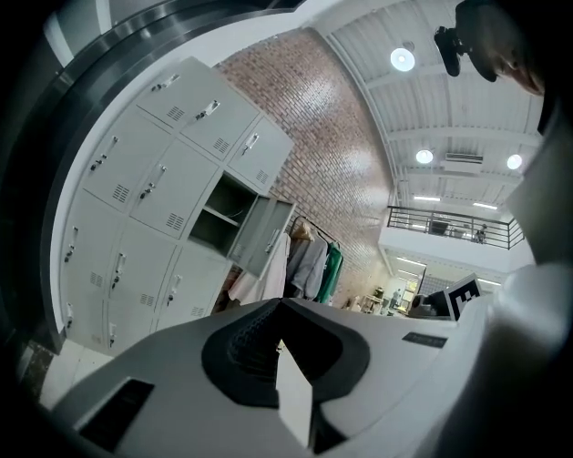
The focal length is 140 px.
> I'd like the distance from the camera to the spot at 375,173. (in feet) Return JSON.
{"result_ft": 10.3}
> For the spot at 336,178 and the spot at 301,188, whose distance to the camera is larger? Return JSON.
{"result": "spot at 336,178"}
> How far are the spot at 301,188 and the spot at 336,178 from each other (feet)? Return JSON.
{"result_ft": 2.6}
